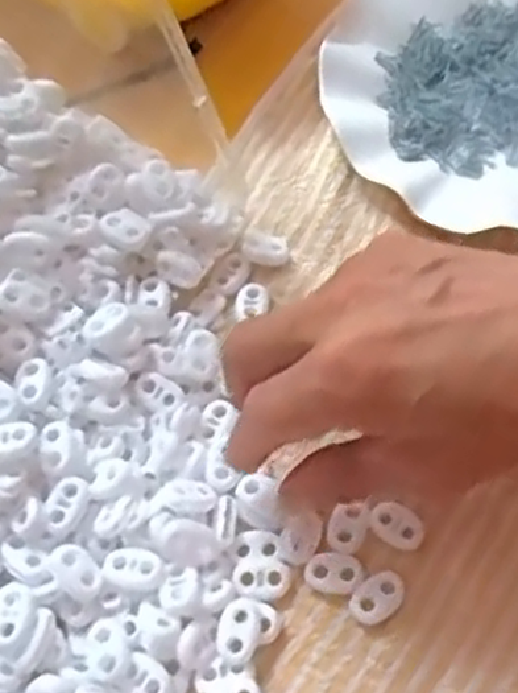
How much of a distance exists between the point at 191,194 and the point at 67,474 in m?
0.133

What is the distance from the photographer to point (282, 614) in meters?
0.350

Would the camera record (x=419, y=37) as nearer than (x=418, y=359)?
No

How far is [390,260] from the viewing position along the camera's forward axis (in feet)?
1.015

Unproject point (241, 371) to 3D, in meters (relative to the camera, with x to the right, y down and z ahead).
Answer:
(-0.006, 0.009, 0.324)

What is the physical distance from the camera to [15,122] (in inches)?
15.40

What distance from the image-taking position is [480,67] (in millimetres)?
452

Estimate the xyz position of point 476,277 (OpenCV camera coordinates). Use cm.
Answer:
(7.4, -2.3, 30.2)

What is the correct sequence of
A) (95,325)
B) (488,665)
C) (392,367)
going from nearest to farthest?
(392,367) < (488,665) < (95,325)

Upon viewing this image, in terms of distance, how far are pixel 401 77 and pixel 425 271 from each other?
18.6 cm

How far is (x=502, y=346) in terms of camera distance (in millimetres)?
285

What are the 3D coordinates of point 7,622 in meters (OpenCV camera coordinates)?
(-0.088, 0.097, 0.330)

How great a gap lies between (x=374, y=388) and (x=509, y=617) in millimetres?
122

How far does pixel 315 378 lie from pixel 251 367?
4.4 centimetres

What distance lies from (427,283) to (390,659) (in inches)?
5.61

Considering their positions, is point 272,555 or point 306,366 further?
point 272,555

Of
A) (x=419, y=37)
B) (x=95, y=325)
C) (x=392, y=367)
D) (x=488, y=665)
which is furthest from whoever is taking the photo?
(x=419, y=37)

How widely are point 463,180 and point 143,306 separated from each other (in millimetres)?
164

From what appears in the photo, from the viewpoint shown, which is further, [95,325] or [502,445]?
[95,325]

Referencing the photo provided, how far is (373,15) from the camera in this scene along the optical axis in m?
0.464

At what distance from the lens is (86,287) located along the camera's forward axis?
0.387 m

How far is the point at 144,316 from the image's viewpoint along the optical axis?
0.386 metres

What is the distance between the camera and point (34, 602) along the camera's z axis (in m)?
0.334
